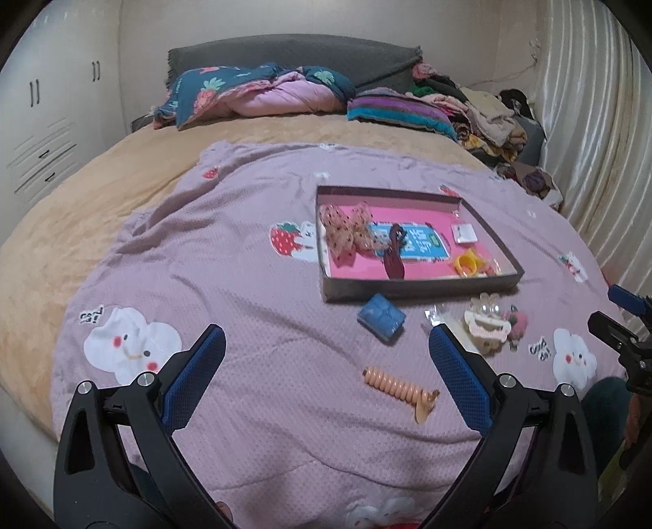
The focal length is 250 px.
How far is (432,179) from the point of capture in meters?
0.584

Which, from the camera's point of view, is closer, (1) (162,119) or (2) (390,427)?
(2) (390,427)

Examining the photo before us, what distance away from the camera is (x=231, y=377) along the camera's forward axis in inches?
8.02

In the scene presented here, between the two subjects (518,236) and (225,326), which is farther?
(518,236)

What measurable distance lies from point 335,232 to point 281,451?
0.271 meters

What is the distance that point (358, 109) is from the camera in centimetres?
109.1

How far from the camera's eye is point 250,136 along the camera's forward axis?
0.821 meters

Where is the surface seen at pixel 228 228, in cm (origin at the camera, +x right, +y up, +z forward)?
(-14.8, 4.8, 36.4)

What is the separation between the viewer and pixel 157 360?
0.200m

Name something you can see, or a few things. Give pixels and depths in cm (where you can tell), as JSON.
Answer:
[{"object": "pink floor", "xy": [429, 215], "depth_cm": 44.6}, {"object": "orange spiral hair tie", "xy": [401, 387]}, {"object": "dark hair clip", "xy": [393, 256], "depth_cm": 31.2}, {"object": "dotted bow", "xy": [346, 230], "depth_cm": 34.0}]

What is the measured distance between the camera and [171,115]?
1.031 m

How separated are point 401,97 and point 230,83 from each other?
0.895 m

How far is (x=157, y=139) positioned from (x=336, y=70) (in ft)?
4.798

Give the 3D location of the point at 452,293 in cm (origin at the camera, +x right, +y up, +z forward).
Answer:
(16.2, -4.3, 28.9)

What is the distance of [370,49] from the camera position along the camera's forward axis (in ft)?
4.869

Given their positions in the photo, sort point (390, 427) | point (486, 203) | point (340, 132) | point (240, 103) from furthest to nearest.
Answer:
point (240, 103)
point (340, 132)
point (486, 203)
point (390, 427)

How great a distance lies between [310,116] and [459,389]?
1.331 m

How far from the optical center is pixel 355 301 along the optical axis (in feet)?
0.926
